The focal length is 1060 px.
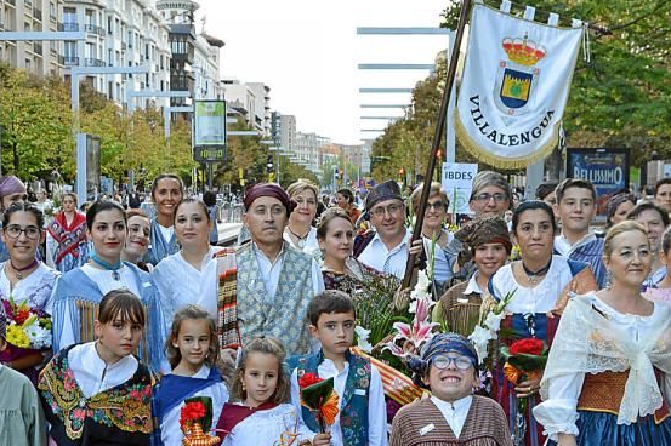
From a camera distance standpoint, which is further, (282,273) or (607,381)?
(282,273)

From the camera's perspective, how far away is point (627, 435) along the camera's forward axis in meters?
4.33

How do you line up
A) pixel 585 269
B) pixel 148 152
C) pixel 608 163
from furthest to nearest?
pixel 148 152 → pixel 608 163 → pixel 585 269

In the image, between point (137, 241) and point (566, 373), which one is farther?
point (137, 241)

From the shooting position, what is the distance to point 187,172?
235 feet

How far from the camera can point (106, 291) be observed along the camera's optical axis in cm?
564

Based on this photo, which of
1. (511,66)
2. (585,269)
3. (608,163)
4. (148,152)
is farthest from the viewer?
(148,152)

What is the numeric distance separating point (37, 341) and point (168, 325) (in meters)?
1.48

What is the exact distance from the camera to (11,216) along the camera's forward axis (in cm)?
582

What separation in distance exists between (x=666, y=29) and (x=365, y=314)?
17963 mm

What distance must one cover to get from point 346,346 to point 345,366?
0.32 ft

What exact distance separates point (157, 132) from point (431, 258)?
60.5m

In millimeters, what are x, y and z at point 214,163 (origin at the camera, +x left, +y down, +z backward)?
(5556, -2704, -48773)

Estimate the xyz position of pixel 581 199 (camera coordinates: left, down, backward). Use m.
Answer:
(-1.45, -0.13, -6.34)

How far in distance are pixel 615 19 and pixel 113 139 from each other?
32.4 m

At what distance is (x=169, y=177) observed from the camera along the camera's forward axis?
8007 mm

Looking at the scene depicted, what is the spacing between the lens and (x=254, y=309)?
18.9 ft

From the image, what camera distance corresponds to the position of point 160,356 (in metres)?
5.88

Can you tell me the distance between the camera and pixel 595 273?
230 inches

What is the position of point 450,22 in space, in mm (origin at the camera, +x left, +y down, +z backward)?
(-2268, -3936, -21505)

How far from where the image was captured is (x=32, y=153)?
3977 cm

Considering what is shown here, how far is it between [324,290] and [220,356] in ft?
2.70

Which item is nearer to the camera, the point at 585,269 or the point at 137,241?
the point at 585,269
